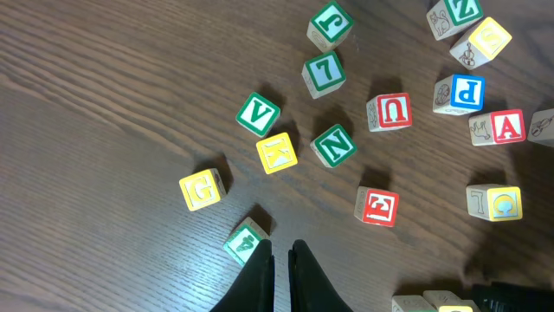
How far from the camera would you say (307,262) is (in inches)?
2.96

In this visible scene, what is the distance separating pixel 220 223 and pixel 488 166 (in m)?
0.275

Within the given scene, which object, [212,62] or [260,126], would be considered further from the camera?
[212,62]

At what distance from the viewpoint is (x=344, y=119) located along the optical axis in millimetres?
281

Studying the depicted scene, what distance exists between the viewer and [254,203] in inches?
11.00

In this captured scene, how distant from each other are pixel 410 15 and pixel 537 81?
0.146 m

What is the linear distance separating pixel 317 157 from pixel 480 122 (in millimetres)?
158

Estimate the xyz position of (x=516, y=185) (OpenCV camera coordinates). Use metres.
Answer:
(0.239, 0.029, 0.280)

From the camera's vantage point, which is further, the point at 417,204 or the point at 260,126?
the point at 417,204

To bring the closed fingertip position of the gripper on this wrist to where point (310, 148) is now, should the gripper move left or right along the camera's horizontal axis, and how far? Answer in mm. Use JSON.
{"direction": "right", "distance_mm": 32}

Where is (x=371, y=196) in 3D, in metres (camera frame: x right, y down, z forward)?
(0.083, 0.036, 0.250)

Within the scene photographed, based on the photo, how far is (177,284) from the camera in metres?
0.278

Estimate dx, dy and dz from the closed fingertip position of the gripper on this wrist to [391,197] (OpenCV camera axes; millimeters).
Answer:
(101, 3, 155)

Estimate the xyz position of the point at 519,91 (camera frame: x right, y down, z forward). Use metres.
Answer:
(0.245, -0.066, 0.283)

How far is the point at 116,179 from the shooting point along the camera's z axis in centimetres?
27.9

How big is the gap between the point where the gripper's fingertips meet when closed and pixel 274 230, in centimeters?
18.8

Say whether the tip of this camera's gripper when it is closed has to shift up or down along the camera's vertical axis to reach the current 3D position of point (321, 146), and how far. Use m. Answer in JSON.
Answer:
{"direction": "up", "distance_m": 0.042}

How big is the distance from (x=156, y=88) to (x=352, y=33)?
206mm

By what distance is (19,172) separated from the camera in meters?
0.279

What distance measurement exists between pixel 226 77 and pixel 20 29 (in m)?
0.215

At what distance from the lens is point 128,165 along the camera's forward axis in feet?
0.918

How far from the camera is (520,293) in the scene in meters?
0.235

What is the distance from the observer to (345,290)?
278mm

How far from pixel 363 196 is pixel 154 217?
204mm

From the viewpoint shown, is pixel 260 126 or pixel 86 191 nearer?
pixel 260 126
